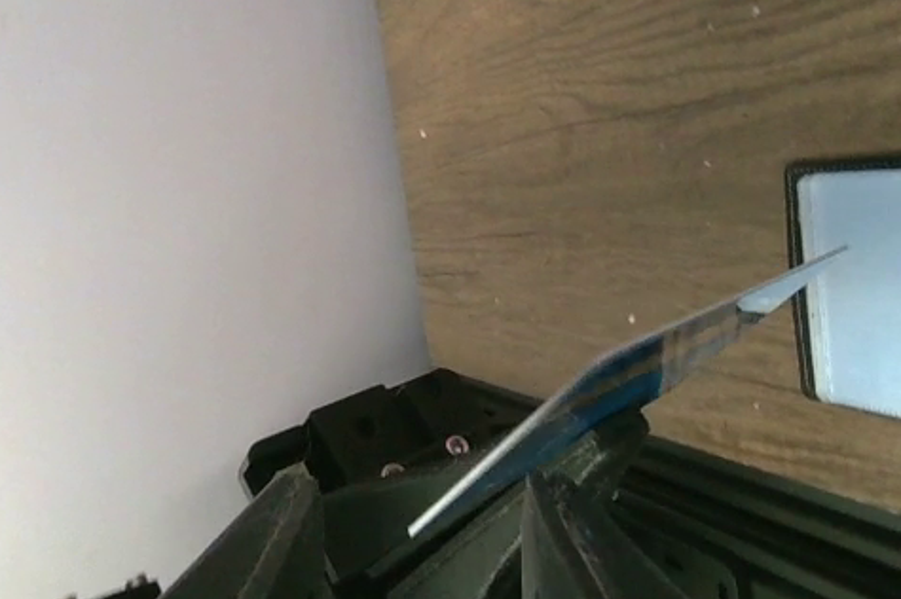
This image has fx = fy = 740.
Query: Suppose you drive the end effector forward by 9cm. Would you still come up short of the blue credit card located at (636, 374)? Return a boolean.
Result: False
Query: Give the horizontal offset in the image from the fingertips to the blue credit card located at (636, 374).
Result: 4.1cm to the right.
